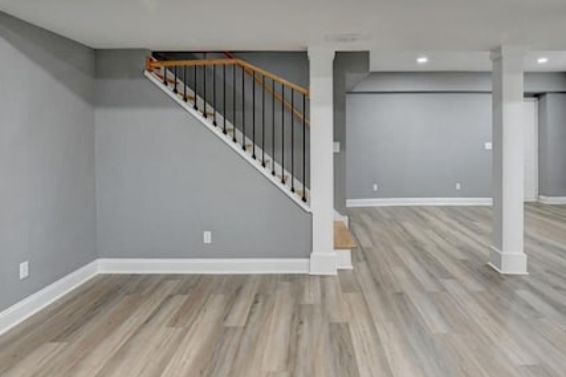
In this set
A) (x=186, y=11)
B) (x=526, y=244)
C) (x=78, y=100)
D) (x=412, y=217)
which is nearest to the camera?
(x=186, y=11)

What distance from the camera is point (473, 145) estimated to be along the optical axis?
316 inches

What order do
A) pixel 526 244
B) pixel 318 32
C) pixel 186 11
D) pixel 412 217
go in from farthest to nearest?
pixel 412 217 > pixel 526 244 > pixel 318 32 > pixel 186 11

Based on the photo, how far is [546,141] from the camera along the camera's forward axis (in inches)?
313

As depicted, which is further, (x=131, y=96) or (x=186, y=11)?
(x=131, y=96)

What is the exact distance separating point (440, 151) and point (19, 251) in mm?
7374

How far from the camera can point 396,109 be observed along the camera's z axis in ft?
26.2

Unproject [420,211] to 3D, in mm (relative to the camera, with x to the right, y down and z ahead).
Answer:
(2711, 431, 7518)

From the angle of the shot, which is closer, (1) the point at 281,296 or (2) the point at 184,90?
(1) the point at 281,296

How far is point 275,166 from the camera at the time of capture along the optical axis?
17.4 feet

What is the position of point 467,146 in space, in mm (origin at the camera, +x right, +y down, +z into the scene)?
(3955, -906, 8031)

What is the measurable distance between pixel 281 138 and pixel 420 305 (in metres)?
2.97

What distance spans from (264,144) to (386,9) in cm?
310

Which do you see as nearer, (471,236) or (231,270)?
(231,270)

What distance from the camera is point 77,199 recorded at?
395 centimetres

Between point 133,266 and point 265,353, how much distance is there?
2.25m

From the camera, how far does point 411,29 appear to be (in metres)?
3.09

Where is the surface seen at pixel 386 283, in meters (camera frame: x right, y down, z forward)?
(1.02, 0.91, 3.84)

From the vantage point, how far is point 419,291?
3614 millimetres

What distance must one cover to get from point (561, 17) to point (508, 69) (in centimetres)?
104

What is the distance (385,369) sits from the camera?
7.97ft

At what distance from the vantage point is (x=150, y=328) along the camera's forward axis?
309 centimetres

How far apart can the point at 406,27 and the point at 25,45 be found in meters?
3.04
